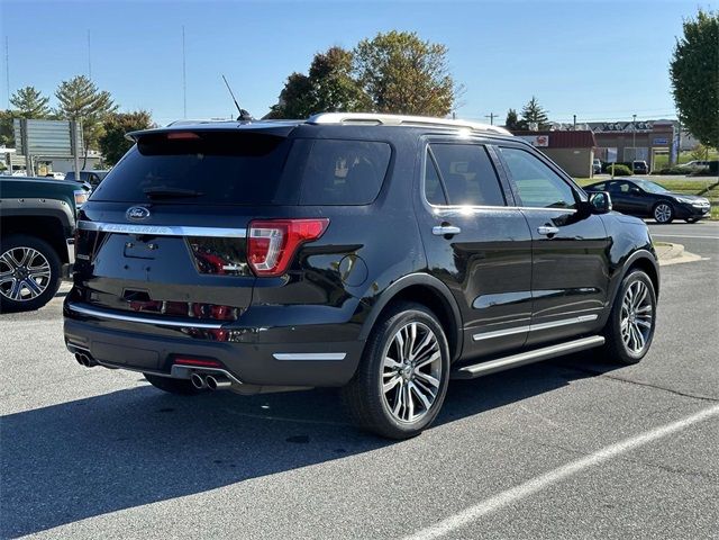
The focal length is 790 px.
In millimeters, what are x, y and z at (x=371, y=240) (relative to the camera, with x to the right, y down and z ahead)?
(67, -170, 4516)

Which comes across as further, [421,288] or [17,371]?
[17,371]

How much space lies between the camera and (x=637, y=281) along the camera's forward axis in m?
6.88

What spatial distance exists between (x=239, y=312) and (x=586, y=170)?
7457cm

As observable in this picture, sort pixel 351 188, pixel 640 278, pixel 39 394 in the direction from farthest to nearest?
pixel 640 278, pixel 39 394, pixel 351 188

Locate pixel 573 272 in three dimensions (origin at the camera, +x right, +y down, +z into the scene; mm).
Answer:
(1642, 22, 6074)

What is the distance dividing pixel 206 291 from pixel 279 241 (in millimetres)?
481

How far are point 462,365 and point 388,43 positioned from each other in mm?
45207

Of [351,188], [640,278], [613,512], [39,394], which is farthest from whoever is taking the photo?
[640,278]

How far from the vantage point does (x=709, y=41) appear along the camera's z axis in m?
40.2

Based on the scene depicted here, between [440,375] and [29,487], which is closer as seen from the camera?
[29,487]

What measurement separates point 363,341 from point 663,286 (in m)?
8.65

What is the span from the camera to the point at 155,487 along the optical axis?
4.02m

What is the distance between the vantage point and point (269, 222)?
419 centimetres

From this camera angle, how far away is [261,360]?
4184 mm

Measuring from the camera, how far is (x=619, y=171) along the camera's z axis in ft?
257

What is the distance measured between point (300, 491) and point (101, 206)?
6.91 feet

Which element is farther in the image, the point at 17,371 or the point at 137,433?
the point at 17,371

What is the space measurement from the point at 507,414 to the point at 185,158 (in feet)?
8.90

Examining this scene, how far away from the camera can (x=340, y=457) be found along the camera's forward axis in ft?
14.8

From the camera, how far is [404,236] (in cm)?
471

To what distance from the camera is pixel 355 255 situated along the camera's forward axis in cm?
443

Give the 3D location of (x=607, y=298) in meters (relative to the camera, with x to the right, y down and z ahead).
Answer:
(2.02, 0.23, 6.45)
